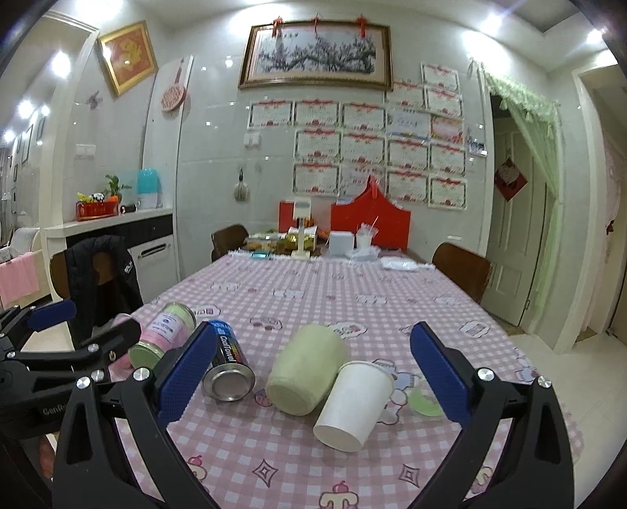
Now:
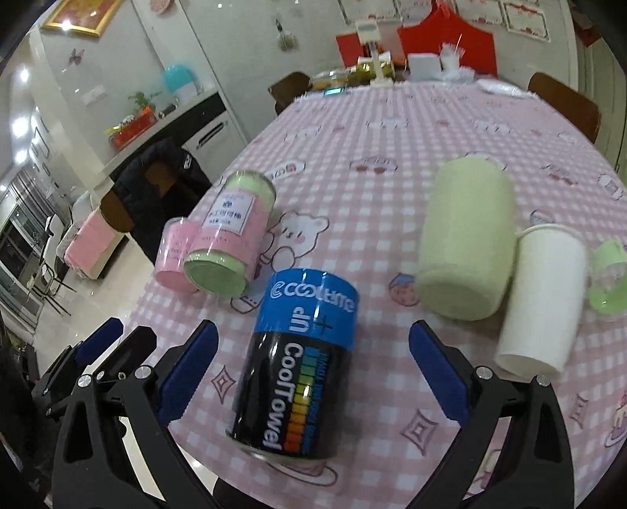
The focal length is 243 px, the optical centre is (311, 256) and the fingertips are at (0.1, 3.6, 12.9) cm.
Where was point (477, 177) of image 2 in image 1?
[317, 336]
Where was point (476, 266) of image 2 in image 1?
[299, 380]
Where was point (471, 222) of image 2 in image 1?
[300, 358]
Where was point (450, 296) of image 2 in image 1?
[282, 396]
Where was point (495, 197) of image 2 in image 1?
[323, 347]
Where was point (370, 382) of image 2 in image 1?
[235, 442]
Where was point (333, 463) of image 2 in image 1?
[207, 484]
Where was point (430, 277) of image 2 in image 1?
[271, 382]
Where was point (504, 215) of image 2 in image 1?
[327, 356]
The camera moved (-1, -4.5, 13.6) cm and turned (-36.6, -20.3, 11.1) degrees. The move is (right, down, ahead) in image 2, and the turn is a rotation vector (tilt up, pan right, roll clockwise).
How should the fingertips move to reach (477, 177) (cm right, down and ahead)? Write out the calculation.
In image 1: (317, 336)
Lens distortion: too large to triangulate
Depth ≈ 13.6 cm
Right of the camera ≈ 11.7 cm
Down from the camera ≈ -5.6 cm
From the fingertips = (right, down, depth) − fingertips = (11.7, -5.6, 13.6) − (0.1, 3.6, 12.9) = (11.6, -9.2, 0.7) cm
Between the fingers? no
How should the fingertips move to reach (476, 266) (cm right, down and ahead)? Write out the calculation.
In image 1: (299, 380)
Lens distortion: too large to triangulate
Depth ≈ 11.1 cm
Right of the camera ≈ 9.1 cm
Down from the camera ≈ 0.6 cm
From the fingertips = (right, down, depth) − fingertips = (9.1, 0.6, 11.1) − (0.1, 3.6, 12.9) = (9.0, -3.0, -1.8) cm
Between the fingers? no
